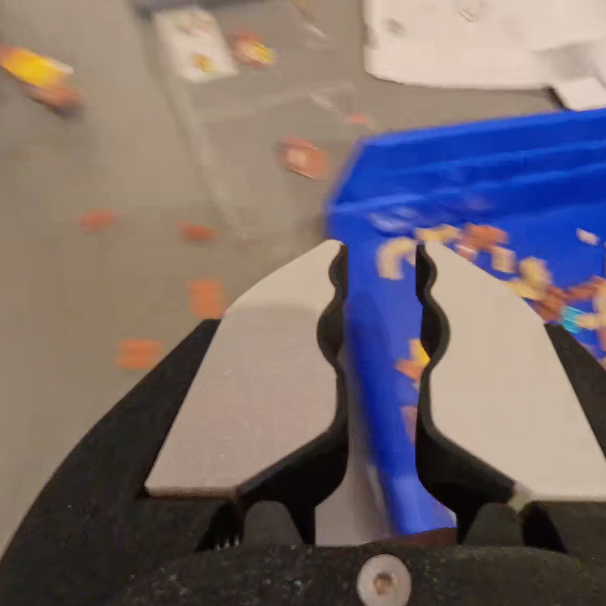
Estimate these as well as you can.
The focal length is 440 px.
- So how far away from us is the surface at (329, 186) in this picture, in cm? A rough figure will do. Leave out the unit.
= 29
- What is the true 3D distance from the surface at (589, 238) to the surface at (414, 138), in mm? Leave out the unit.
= 176
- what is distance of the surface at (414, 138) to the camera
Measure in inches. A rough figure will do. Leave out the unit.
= 8
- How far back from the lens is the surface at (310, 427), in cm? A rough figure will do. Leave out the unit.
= 7
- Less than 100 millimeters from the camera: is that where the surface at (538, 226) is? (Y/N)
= N
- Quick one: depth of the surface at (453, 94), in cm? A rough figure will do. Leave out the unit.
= 31
